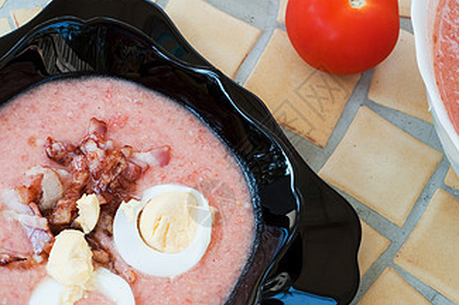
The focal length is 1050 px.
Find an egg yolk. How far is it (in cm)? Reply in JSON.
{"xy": [170, 220], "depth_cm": 52.0}
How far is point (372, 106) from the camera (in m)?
0.576
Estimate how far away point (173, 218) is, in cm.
52.1
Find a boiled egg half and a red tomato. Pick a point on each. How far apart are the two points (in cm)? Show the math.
Boiled egg half: pixel (164, 230), depth ≈ 52.0 cm
Red tomato: pixel (343, 17), depth ≈ 54.1 cm
Offset in the image plane ≈ 14.1 cm
Depth offset = 54.1 - 52.0 = 2.1 cm
Straight-line distance = √(offset in the image plane² + depth offset²) = √(14.1² + 2.1²) = 14.3 cm
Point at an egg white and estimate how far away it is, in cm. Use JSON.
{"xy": [151, 254], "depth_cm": 51.8}
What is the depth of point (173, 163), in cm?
53.9
